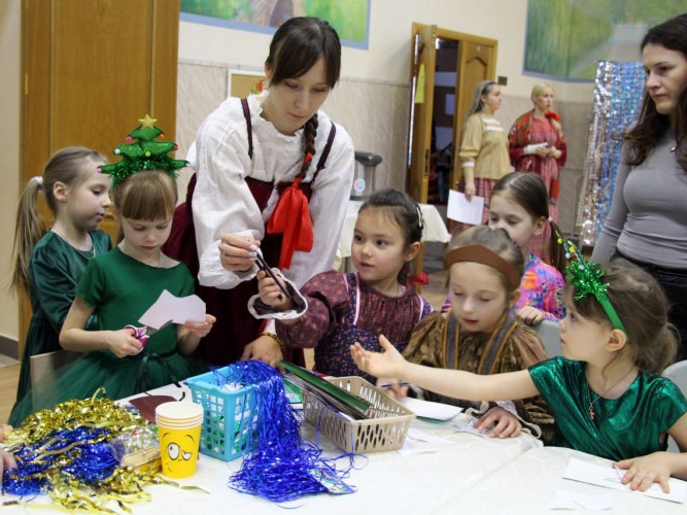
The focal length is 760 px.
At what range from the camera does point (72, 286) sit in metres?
2.34

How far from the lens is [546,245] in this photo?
3.11 m

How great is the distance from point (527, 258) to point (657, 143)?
54 cm

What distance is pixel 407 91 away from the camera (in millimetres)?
7262

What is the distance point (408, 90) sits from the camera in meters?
7.26

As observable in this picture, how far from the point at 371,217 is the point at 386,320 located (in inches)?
11.1

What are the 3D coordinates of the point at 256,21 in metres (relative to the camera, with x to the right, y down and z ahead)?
(-0.63, -1.72, 5.54)

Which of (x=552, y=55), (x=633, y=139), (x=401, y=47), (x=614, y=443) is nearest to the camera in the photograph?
(x=614, y=443)

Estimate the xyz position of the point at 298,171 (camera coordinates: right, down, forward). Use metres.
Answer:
(-0.13, -0.24, 2.12)

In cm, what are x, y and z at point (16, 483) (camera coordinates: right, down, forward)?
(-54, 37, 126)

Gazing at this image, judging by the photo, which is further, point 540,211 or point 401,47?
point 401,47

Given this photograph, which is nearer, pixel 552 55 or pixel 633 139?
pixel 633 139

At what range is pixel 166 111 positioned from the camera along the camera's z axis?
14.0ft

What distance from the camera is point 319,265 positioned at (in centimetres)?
219

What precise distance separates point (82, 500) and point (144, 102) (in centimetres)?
330

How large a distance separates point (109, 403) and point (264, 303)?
481 millimetres

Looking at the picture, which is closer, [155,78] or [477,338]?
[477,338]

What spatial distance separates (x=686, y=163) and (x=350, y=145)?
0.95 metres

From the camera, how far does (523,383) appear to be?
1.69m

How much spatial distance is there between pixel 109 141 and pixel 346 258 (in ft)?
6.30

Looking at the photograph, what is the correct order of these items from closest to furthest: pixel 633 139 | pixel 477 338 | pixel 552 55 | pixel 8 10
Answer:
pixel 477 338, pixel 633 139, pixel 8 10, pixel 552 55

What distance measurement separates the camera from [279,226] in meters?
2.05

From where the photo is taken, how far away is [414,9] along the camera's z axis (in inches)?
283
